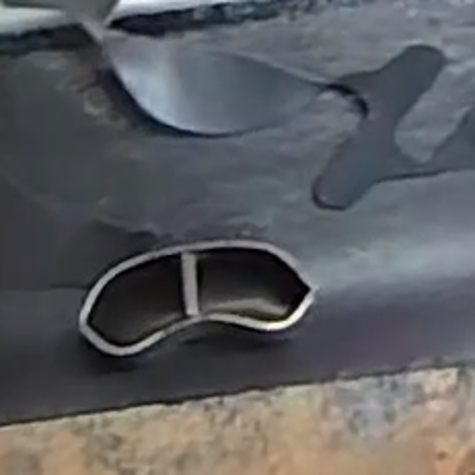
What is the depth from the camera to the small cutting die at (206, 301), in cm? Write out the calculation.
Opposite edges: (77, 326), (314, 288)
Physical span parallel to the image plane ≈ 8.4 cm
Span in the image = sqrt((314 - 77)^2 + (326 - 288)^2) = 240 px
Focal length ≈ 1270 px
Distance from the camera = focal length * physical span / span in the image = 1270 * 8.4 / 240 = 44.5 cm
